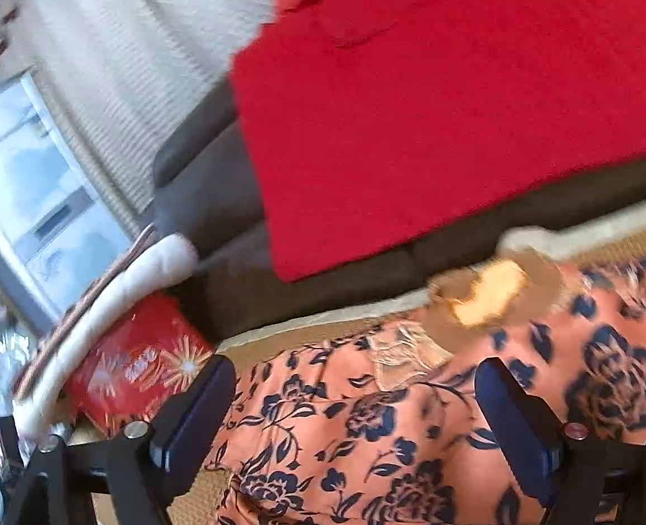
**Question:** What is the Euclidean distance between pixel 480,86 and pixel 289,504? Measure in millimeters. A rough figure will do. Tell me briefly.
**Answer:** Somewhere around 483 mm.

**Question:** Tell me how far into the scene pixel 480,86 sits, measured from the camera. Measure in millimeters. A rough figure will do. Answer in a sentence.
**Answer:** The depth is 355 mm.

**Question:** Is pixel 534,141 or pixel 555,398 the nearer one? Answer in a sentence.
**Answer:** Pixel 555,398 is closest.

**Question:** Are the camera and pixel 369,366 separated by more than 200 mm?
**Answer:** yep

